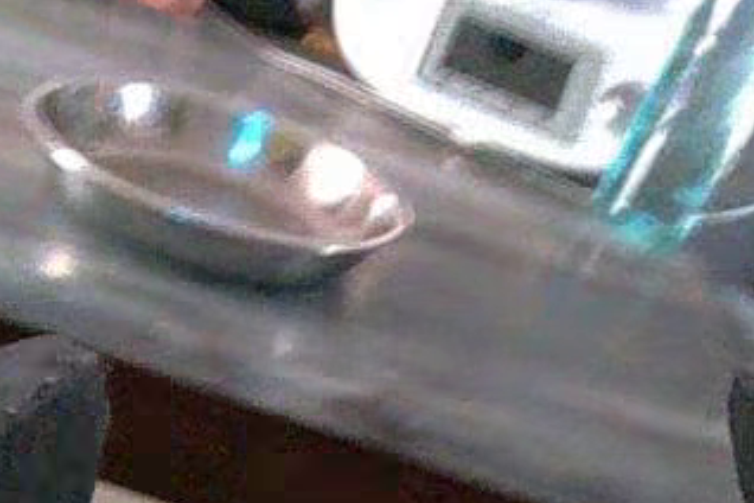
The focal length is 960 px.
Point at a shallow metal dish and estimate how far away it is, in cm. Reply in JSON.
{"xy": [214, 183], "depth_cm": 42.1}
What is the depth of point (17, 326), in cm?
31.5
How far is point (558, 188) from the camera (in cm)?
68.9
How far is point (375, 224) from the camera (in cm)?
40.8
